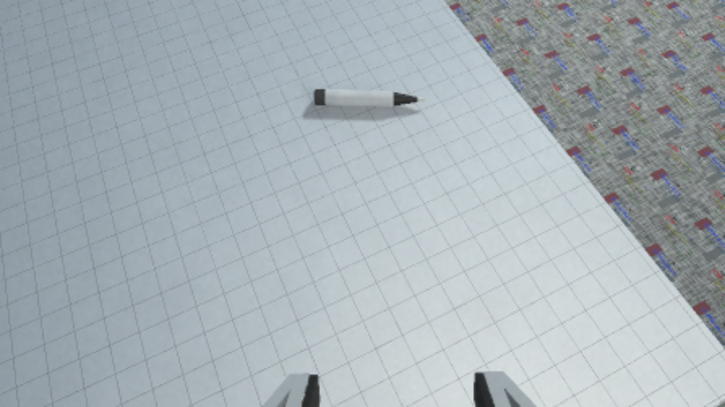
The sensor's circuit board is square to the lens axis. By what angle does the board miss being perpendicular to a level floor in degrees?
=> Approx. 64 degrees.
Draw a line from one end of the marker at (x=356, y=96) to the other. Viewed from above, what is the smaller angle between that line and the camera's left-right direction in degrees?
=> Approx. 3 degrees.
